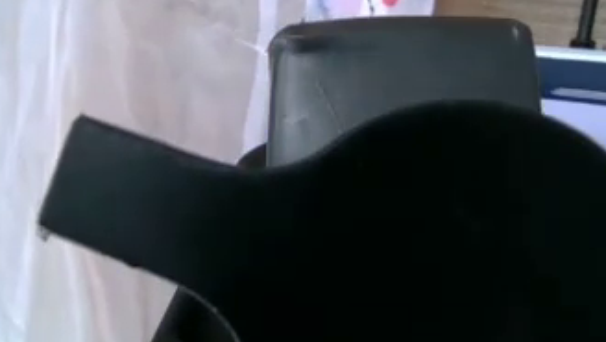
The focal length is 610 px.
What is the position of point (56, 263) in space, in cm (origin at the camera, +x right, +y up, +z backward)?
(-12.4, -4.7, -30.5)

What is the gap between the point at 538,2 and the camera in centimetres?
24.0

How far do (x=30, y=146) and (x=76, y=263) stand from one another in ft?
0.22

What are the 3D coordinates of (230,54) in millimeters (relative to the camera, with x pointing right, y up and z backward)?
(-36, 58, -305)

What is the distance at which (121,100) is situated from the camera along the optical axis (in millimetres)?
323

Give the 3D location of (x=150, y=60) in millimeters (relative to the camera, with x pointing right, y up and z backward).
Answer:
(-80, 58, -323)

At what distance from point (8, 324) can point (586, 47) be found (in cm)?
27.2

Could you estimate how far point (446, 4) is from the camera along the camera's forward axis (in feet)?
0.84

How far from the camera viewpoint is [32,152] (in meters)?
0.28

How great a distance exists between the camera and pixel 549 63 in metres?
0.17

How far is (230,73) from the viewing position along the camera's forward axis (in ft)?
1.00

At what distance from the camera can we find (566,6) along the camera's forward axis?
0.23 meters

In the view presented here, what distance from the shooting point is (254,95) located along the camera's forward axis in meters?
0.29

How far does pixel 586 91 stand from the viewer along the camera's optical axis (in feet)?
0.55

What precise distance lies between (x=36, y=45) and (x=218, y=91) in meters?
0.09
